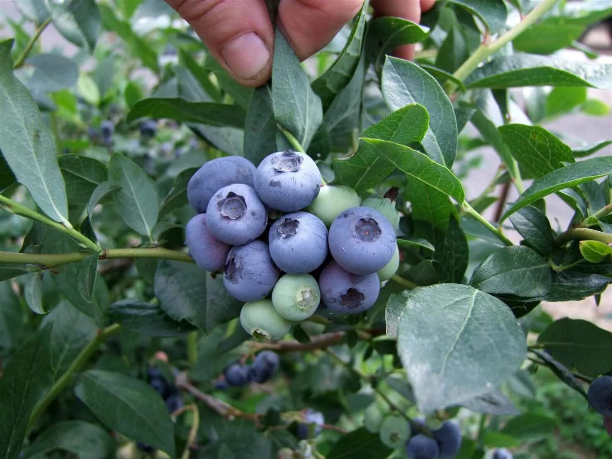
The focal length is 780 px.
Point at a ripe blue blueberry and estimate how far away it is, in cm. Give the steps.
Position in the image: (287, 180)
Opposite edges: (254, 179), (320, 182)
Apparent size = sqrt((320 - 254)^2 + (182 - 179)^2) = 66 px
Physical size ≈ 1.5 cm
Depth = focal length * physical size / apparent size = 780 * 1.5 / 66 = 17.7 cm
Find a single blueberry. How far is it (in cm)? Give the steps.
Position in the image: (218, 179)
Opposite edges: (187, 197), (249, 161)
Apparent size = sqrt((249 - 187)^2 + (197 - 161)^2) = 72 px
Physical size ≈ 1.8 cm
Depth = focal length * physical size / apparent size = 780 * 1.8 / 72 = 19.5 cm
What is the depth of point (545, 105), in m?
0.335
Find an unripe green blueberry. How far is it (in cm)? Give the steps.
Position in the image: (263, 321)
Opposite edges: (241, 309), (287, 332)
Apparent size = sqrt((287 - 241)^2 + (332 - 309)^2) = 51 px
Physical size ≈ 1.2 cm
Depth = focal length * physical size / apparent size = 780 * 1.2 / 51 = 18.4 cm
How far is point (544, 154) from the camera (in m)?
0.204
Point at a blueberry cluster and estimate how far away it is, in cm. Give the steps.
Position in the image: (289, 240)
Opposite edges: (188, 197), (389, 276)
Apparent size = sqrt((389 - 188)^2 + (276 - 197)^2) = 216 px
Physical size ≈ 4.9 cm
Depth = focal length * physical size / apparent size = 780 * 4.9 / 216 = 17.7 cm
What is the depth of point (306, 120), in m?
0.201
